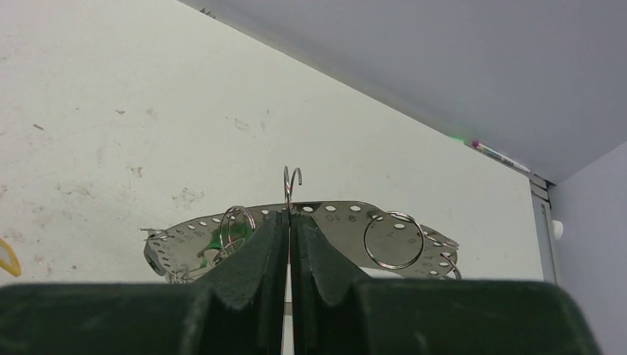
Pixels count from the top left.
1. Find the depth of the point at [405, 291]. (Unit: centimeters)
About 3.4 centimeters.
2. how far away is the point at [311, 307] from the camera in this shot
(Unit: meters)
That's 0.078 meters.
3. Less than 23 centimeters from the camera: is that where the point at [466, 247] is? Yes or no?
no
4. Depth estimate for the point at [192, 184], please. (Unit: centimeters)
Maybe 44.8 centimeters.
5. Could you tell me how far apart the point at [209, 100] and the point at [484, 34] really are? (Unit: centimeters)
approx 44.4 centimeters
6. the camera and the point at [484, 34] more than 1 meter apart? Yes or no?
no
